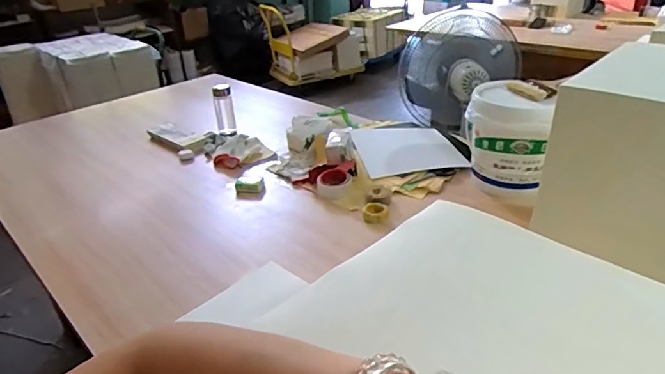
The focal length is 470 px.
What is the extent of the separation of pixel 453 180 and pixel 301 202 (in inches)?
16.95

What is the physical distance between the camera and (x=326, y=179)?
131.3 cm

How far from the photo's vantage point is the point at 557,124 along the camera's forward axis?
552mm

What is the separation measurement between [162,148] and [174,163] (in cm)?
13.0

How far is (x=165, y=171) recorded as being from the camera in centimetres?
154.7

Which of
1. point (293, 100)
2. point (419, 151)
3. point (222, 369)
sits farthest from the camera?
point (293, 100)

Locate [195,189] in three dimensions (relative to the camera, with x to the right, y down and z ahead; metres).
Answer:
(-0.442, 0.008, 1.530)

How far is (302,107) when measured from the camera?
7.427 feet

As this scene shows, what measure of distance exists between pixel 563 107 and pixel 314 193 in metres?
0.854

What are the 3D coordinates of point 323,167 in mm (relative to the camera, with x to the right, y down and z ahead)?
(-27, -57, 1345)

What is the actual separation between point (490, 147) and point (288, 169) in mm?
617

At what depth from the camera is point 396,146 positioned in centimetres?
150.0

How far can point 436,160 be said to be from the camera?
4.988 feet

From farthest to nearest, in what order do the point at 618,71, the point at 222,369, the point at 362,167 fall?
1. the point at 362,167
2. the point at 618,71
3. the point at 222,369

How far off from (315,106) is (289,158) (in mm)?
869

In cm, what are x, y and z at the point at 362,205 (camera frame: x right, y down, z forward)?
(7.9, 4.8, 123.6)

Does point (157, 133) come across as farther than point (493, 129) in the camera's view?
Yes

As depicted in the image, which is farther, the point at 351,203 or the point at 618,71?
the point at 351,203

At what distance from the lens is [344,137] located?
1.416m

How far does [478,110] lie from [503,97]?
68 mm

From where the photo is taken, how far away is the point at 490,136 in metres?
1.206

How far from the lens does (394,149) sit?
58.99 inches

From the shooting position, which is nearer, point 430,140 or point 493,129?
point 493,129
